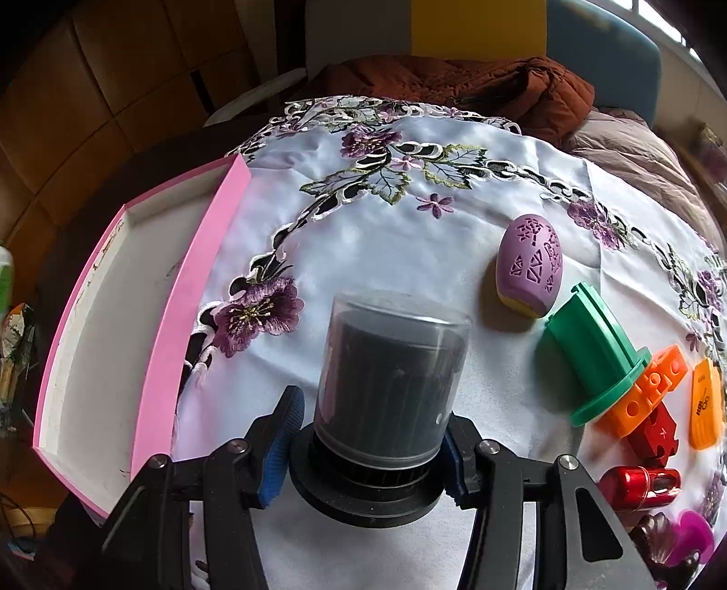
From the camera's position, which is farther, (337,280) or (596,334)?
(337,280)

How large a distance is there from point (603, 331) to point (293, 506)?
16.8 cm

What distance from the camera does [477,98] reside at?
413 mm

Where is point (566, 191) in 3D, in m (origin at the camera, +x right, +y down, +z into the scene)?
(0.192, -0.104, 0.204)

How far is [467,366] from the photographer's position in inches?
5.14

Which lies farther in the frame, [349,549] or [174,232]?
[174,232]

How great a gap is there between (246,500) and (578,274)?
0.718 feet

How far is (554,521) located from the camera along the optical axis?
0.042 m

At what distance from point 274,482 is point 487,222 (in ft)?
0.642

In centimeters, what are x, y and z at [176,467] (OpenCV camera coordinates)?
(-5.9, 5.2, 6.1)

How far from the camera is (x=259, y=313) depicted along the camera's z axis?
0.514ft

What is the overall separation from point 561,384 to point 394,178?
0.189m

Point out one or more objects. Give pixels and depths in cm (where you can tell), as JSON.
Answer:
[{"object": "shiny red cylinder", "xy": [638, 487]}, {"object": "orange block", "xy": [652, 387]}, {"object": "embroidered floral cloth", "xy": [364, 227], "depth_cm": 18.6}, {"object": "orange flat tag", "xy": [707, 405]}, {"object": "red block", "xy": [654, 435]}, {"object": "clear cylindrical container", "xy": [393, 378]}]

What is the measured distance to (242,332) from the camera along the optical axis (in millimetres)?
151

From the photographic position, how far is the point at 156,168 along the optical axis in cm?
37.5

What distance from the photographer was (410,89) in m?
0.471

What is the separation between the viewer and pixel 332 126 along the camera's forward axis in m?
0.295
